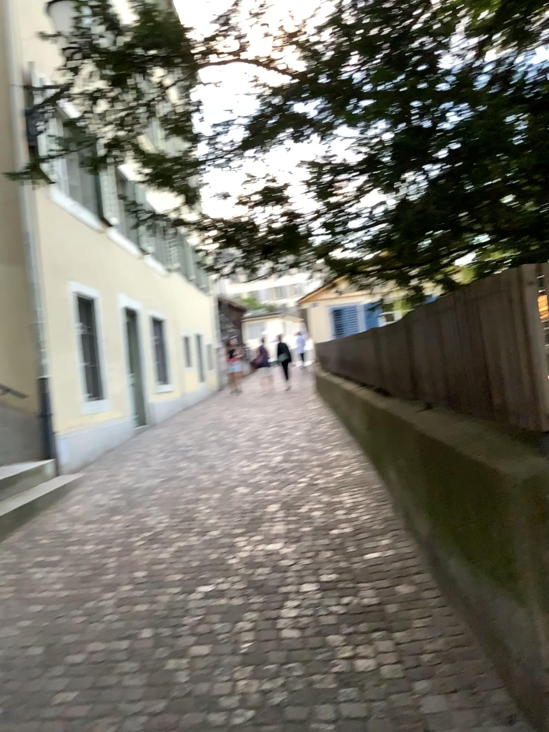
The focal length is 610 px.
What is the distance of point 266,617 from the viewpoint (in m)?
3.15

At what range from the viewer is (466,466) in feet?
8.12

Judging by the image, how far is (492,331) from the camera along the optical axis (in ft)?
8.46

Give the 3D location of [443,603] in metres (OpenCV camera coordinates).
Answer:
(0.83, 1.20, 3.00)

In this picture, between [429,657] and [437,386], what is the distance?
4.26 ft

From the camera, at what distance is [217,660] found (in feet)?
9.10

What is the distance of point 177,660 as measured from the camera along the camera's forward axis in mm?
2793

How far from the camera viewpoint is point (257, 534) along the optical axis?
14.5 feet

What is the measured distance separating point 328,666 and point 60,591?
1.80 metres

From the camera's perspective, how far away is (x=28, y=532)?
4691 mm

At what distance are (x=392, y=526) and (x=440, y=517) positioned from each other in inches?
54.6

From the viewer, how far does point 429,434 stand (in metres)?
3.01

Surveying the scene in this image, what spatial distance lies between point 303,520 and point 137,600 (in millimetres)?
1585

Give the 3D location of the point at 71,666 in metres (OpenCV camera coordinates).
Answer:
(-0.92, 1.40, 2.78)

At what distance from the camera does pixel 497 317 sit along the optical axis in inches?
100

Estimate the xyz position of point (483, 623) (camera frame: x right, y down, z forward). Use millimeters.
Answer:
(819, 1035, 2391)

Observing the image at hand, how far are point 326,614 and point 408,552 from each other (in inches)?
32.8
